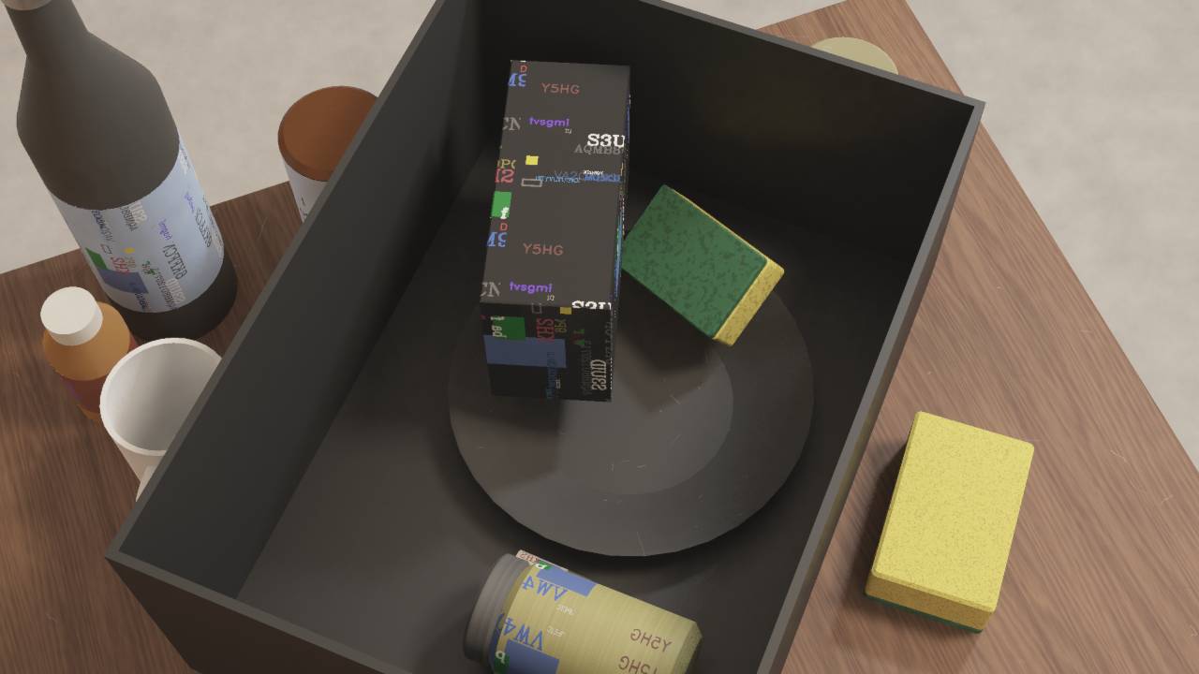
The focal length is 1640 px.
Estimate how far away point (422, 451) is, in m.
0.960
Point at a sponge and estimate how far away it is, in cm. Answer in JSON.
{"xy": [950, 522], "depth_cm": 89.5}
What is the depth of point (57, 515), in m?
0.948
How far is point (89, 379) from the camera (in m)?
0.925
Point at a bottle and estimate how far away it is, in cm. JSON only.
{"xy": [83, 344], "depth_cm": 90.8}
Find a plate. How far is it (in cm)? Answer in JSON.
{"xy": [655, 437], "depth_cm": 95.8}
